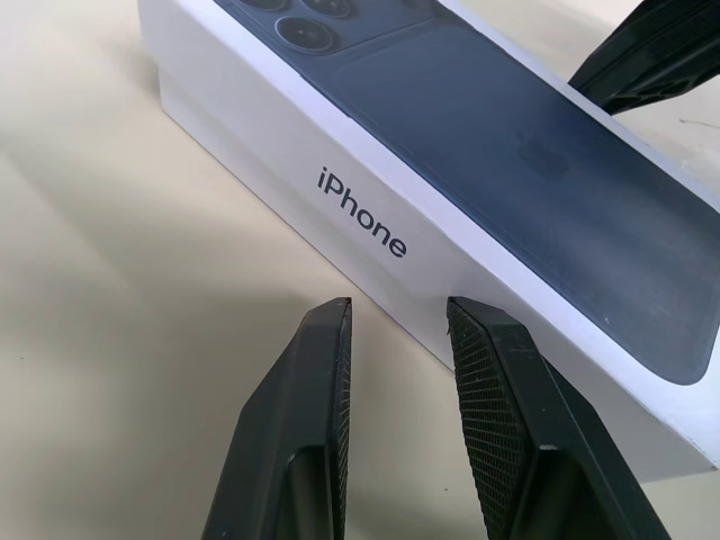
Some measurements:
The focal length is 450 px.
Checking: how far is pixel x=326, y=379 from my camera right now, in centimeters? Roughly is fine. It's about 7 cm away.
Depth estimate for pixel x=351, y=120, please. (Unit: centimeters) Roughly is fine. Around 10 cm.
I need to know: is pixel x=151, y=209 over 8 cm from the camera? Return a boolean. true
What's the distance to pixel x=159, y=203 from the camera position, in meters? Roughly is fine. About 0.13 m from the camera.
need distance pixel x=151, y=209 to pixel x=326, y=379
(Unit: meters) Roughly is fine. Estimated: 0.09 m.
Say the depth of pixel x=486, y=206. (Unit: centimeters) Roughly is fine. Its depth is about 10 cm.
